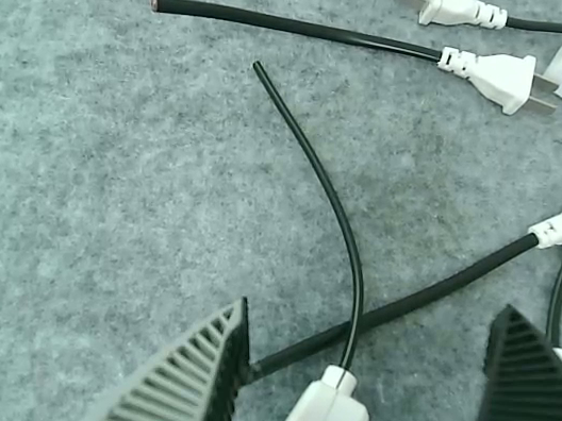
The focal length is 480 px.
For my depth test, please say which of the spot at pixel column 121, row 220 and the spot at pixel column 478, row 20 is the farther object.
Between the spot at pixel column 121, row 220 and the spot at pixel column 478, row 20, the more distant from the lens is the spot at pixel column 478, row 20.

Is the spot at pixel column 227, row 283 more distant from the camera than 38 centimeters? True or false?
False

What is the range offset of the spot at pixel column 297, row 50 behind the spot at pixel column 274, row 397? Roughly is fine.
Relative to the spot at pixel column 274, row 397, the spot at pixel column 297, row 50 is further back by 5 centimeters.

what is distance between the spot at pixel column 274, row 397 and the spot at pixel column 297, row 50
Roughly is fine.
The segment joining the spot at pixel column 274, row 397 and the spot at pixel column 297, row 50 has a length of 14 centimeters.

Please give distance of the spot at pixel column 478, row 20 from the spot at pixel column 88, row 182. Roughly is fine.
The Euclidean distance from the spot at pixel column 478, row 20 to the spot at pixel column 88, row 182 measures 18 centimeters.

